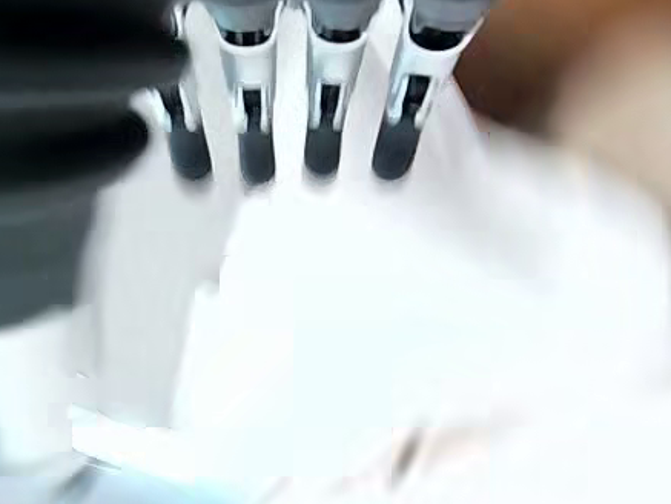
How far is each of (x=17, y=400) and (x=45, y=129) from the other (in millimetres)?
106

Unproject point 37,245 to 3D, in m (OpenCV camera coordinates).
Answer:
(-0.055, -0.001, 0.083)

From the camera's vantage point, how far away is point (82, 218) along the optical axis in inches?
3.35

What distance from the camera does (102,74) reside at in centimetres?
5.5

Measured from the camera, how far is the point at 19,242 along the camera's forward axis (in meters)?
0.080

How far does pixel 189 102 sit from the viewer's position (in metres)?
0.145

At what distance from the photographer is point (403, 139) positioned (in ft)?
0.451

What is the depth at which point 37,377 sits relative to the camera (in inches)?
4.90

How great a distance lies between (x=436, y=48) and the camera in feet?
0.340

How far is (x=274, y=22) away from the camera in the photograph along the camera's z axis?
115mm

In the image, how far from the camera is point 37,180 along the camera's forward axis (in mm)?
61

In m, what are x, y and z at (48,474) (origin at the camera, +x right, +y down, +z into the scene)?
(-0.105, 0.081, 0.169)

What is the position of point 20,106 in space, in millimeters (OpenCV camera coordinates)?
(-37, -17, 53)
